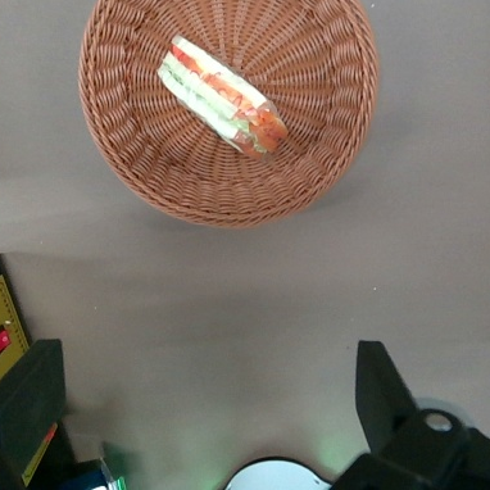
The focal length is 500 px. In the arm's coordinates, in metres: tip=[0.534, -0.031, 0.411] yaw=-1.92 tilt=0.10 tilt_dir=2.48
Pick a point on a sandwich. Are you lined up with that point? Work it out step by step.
Sandwich: at (218, 94)
Going straight down, the gripper lands at: (249, 140)
Gap right in the picture ≈ -0.025 m
Gap up in the picture ≈ 0.059 m
Picture right, in the arm's axes = (cos(yaw), sin(yaw)) = (cos(-1.92), sin(-1.92)) = (-0.342, -0.940)
Picture up, in the arm's axes = (-sin(yaw), cos(yaw)) = (0.940, -0.342)
Move = gap right × picture right + gap up × picture up = -0.025 × (-0.342, -0.940) + 0.059 × (0.940, -0.342) = (0.064, 0.003) m
Target = tip + move = (0.534, -0.031) + (0.064, 0.003) = (0.598, -0.028) m
Distance to move = √(0.064² + 0.003²) = 0.064 m
Lined up (within 0.02 m)? 0.064 ≥ 0.02, so no
